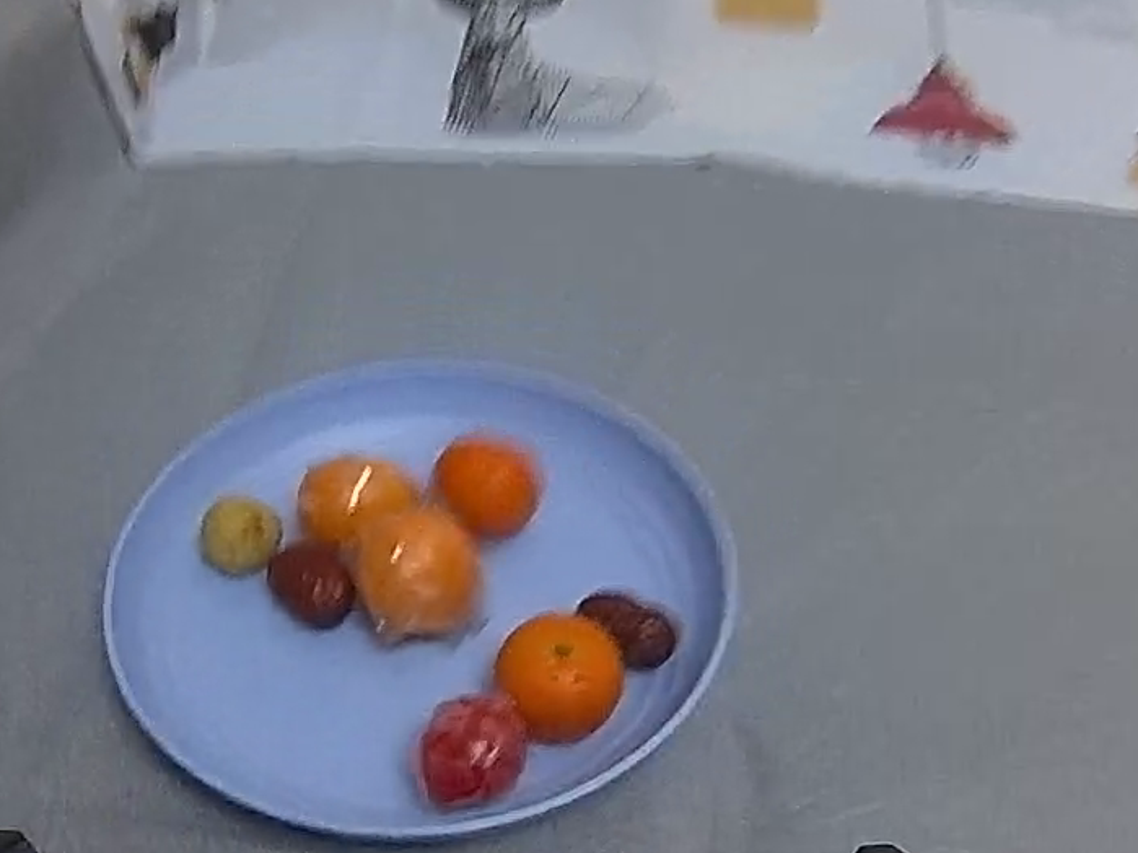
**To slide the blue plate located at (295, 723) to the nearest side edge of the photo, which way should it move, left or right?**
left

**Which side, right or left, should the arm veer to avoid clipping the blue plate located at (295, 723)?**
right

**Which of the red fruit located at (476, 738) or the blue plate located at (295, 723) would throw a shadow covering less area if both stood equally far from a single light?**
the red fruit

